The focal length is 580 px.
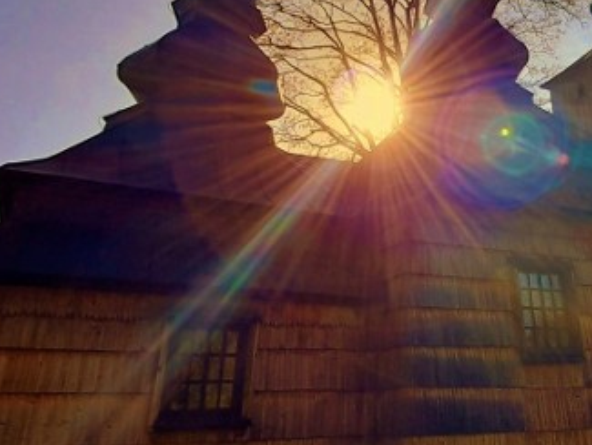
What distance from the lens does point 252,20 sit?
38.8ft

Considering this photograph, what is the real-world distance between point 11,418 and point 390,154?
20.4ft

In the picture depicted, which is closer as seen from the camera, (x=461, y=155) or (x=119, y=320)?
(x=119, y=320)

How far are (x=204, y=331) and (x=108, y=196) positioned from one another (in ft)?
7.29

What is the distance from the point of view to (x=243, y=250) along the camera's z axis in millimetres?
8261

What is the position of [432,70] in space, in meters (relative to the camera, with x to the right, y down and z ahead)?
(3.08, -3.39, 12.31)

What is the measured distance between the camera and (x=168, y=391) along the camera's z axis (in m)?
7.47

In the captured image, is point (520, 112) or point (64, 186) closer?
point (64, 186)

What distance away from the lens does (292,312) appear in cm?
810

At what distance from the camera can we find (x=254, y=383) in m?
7.72

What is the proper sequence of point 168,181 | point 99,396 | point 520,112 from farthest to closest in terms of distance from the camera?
point 520,112, point 168,181, point 99,396

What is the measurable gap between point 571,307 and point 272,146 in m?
5.96

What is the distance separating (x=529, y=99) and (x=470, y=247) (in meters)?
5.58

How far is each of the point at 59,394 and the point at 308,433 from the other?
2.89 m

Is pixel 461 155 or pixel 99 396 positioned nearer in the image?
pixel 99 396

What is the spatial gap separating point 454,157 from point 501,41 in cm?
435

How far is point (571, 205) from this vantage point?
29.1 feet

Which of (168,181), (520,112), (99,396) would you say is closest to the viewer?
(99,396)

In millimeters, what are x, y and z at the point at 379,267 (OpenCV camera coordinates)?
(1300, 645, 8472)

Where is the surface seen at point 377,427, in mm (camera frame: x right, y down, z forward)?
(1180, 2769, 7872)

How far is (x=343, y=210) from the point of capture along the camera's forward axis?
30.1ft

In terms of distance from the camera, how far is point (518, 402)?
25.0 ft

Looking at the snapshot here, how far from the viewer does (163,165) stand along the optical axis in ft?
30.0
